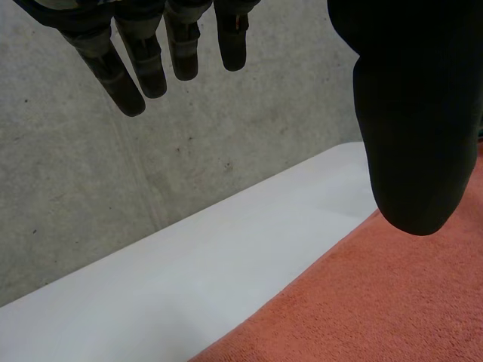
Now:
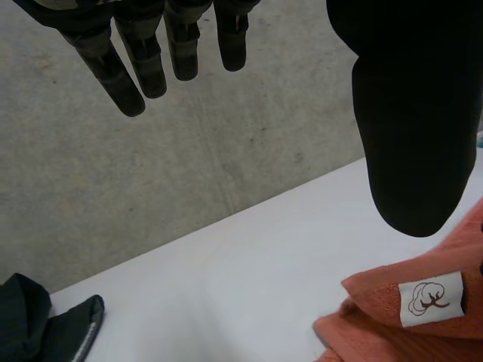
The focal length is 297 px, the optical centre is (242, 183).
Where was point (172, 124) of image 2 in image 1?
[85, 132]
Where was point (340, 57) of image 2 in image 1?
[266, 69]
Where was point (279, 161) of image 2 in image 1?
[208, 171]
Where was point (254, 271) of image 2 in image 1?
[178, 288]
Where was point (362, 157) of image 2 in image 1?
[294, 165]
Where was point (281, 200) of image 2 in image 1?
[212, 212]
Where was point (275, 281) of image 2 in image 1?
[200, 297]
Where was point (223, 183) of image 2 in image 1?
[147, 196]
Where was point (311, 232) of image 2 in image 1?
[240, 241]
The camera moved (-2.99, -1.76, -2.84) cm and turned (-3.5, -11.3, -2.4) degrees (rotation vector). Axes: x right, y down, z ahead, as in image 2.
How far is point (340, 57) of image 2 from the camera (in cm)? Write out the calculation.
Same point in image 1: (266, 69)
Lens distortion: small
With the camera's turn undone = (266, 69) rotated by (3.5, 11.3, 2.4) degrees = (334, 45)
Shift in y = 45 - 57 = -12 px
Pixels from centre = 45 - 183 = -138 px
Depth = (focal length × move down - pixels from centre × move ahead) / shift = (297 × (-1.76) - (-138) × (-2.84)) / (-12) = (-522.72 - 391.92) / (-12) = -914.64 / (-12) = 76.2 cm
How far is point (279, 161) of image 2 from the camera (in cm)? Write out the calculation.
Same point in image 1: (208, 171)
Lens distortion: small
With the camera's turn undone = (208, 171) rotated by (3.5, 11.3, 2.4) degrees = (268, 153)
Shift in x = 268 - 279 = -11 px
Pixels from centre = 268 - 242 = 26 px
Depth = (focal length × move right - pixels from centre × move ahead) / shift = (297 × (-2.99) - 26 × (-2.84)) / (-11) = (-888.03 - (-73.84)) / (-11) = -814.19 / (-11) = 74.0 cm
